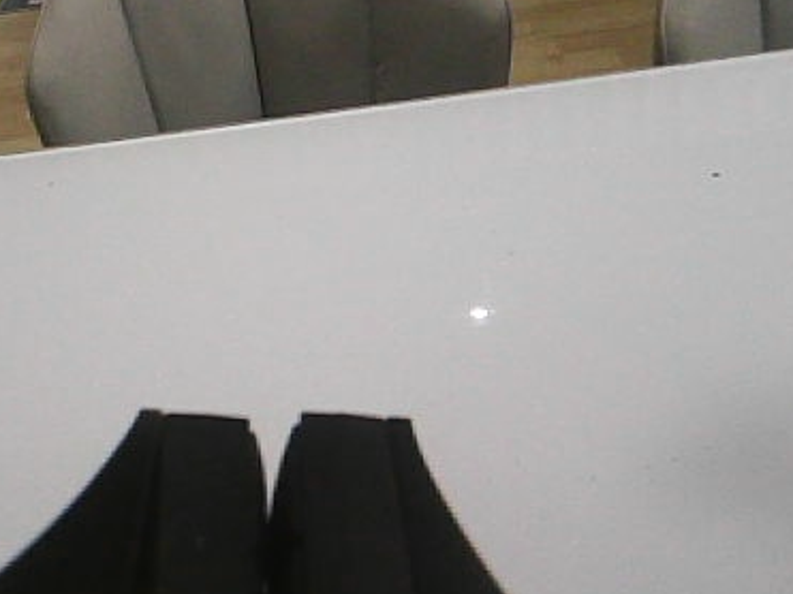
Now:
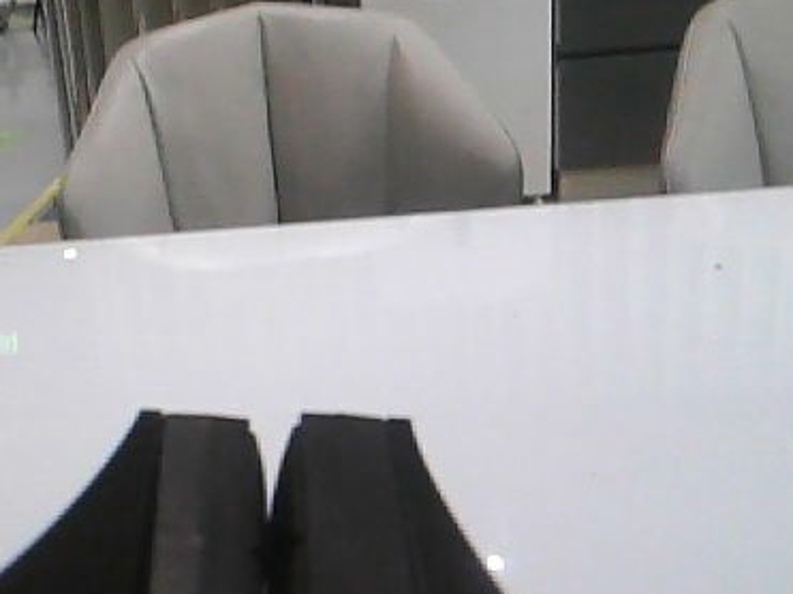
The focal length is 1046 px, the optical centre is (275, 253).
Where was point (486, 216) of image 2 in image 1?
[475, 100]
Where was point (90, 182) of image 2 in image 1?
[58, 60]
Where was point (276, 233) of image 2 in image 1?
[262, 130]
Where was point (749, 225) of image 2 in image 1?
[746, 109]
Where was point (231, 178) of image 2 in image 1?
[205, 38]
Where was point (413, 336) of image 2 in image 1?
[407, 280]
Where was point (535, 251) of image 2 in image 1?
[527, 151]
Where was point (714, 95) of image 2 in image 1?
out of view
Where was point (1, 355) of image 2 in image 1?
out of view
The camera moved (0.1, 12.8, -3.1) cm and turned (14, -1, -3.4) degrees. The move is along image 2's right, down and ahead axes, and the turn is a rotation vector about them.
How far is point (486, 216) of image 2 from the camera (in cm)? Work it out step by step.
In image 1: (475, 100)
Lens distortion: small
With the camera's turn undone = (475, 100) rotated by (-14, 1, 3.4) degrees = (494, 369)
Disparity in y = 369 - 216 = 153 px
Pixels from centre = 369 - 253 = 116 px
Depth = (focal length * move down - pixels from centre * move ahead) / disparity = (1046 * 12.8 - 116 * (-3.1)) / 153 = (13388.8 - (-359.6)) / 153 = 13748.4 / 153 = 89.9 cm
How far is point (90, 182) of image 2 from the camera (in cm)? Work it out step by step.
In image 1: (58, 60)
Lens distortion: small
With the camera's turn undone = (58, 60) rotated by (-14, 1, 3.4) degrees = (84, 306)
Disparity in y = 306 - 182 = 124 px
Pixels from centre = 306 - 253 = 53 px
Depth = (focal length * move down - pixels from centre * move ahead) / disparity = (1046 * 12.8 - 53 * (-3.1)) / 124 = (13388.8 - (-164.3)) / 124 = 13553.1 / 124 = 109.3 cm
